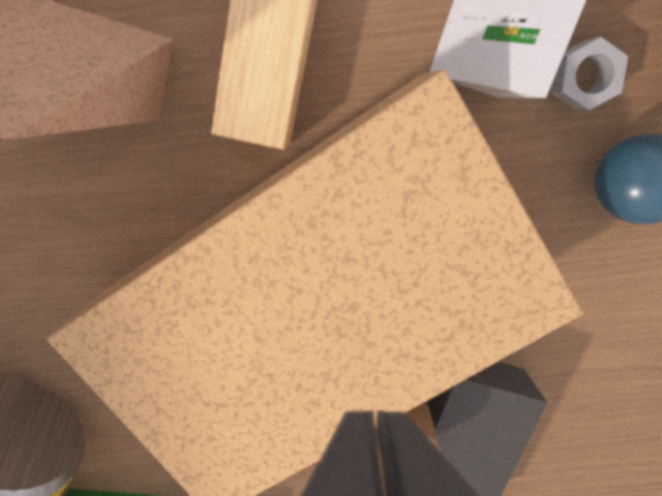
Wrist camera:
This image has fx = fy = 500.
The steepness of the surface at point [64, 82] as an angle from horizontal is 72 deg.
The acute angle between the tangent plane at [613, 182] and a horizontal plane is 66 deg.
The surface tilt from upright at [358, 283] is 90 deg.
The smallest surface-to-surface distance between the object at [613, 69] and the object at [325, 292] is 4.6 cm.
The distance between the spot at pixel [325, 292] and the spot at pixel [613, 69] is 15.6 cm.
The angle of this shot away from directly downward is 17 deg.
